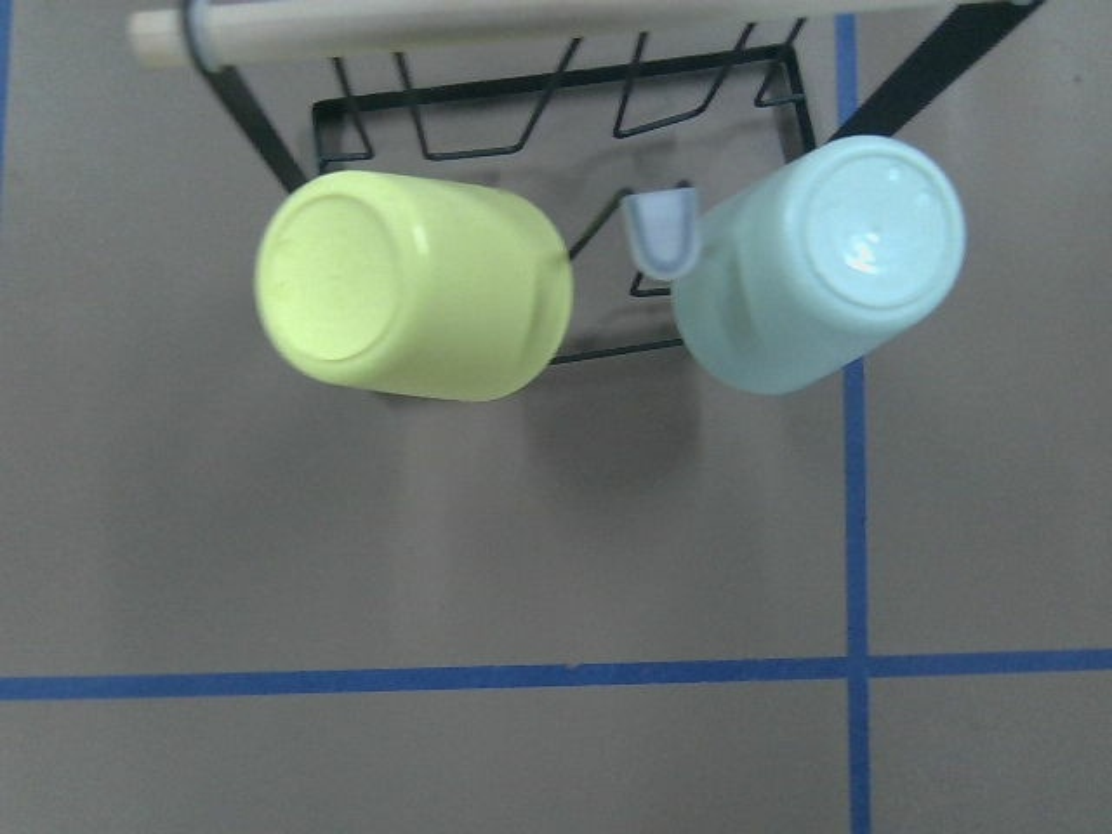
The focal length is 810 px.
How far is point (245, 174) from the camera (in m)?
0.375
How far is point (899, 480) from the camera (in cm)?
38.4
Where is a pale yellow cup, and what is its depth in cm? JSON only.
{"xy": [403, 285], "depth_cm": 21.0}
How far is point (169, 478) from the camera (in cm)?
36.7
